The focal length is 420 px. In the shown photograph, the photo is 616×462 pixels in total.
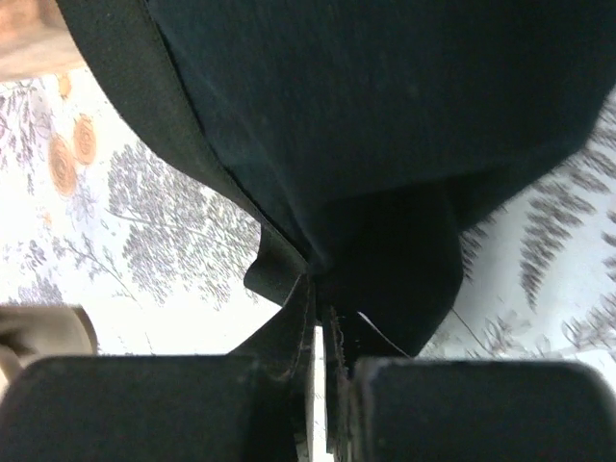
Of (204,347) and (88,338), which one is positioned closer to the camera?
(88,338)

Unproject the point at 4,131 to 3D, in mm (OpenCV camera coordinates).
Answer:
(-237, -78, 332)

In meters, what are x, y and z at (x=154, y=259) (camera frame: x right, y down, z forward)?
(-0.082, 0.015, 0.227)

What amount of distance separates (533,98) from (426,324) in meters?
0.065

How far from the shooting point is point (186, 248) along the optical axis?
0.678ft

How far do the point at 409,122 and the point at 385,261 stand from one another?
0.045 meters

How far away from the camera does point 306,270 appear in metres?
0.140

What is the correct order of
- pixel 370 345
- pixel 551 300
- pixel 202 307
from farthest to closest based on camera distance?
pixel 202 307 → pixel 551 300 → pixel 370 345

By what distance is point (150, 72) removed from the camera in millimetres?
113

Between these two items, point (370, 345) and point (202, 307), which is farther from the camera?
point (202, 307)

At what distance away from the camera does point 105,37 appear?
0.378 ft

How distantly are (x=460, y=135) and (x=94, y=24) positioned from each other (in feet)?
0.331

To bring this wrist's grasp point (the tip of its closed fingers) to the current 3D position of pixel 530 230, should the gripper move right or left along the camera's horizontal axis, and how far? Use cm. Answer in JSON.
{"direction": "right", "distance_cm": 5.5}

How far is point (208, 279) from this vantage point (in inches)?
7.87

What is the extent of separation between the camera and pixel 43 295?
1.116 ft

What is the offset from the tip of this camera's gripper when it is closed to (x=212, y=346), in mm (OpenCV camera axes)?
(-52, 38, 58)

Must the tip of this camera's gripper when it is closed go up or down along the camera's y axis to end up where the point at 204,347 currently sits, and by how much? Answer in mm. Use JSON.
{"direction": "down", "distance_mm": 40}

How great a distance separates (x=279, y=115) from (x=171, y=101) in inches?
1.39

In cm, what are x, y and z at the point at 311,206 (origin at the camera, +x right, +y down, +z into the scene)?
(0.1, -0.6, 10.7)

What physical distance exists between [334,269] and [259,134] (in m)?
0.047

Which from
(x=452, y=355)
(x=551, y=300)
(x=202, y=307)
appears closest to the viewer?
(x=551, y=300)

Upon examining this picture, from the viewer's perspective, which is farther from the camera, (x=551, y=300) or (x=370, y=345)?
(x=551, y=300)

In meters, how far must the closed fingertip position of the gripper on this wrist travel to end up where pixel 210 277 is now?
0.071

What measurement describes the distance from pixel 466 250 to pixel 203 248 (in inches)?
4.84

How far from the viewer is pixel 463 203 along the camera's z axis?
0.377 feet

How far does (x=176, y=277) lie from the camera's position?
0.710ft

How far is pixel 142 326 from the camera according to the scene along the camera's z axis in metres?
0.247
